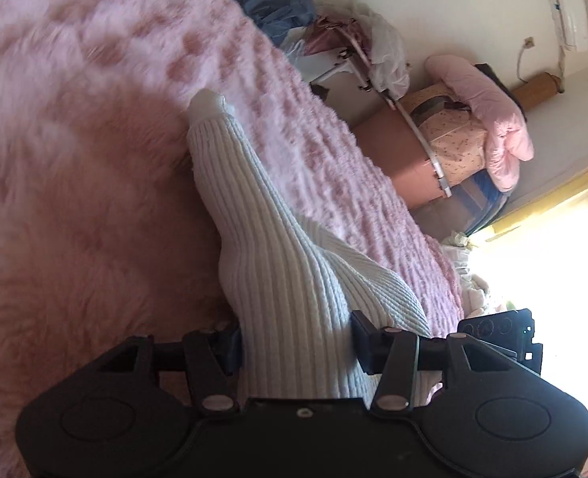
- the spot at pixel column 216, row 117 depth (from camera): 20 cm
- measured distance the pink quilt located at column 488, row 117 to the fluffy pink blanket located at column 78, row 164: 155 cm
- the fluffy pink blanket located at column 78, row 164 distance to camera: 14 cm
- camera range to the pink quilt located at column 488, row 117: 113 cm
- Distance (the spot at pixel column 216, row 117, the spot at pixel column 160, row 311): 14 cm
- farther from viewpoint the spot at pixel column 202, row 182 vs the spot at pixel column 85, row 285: the spot at pixel column 202, row 182
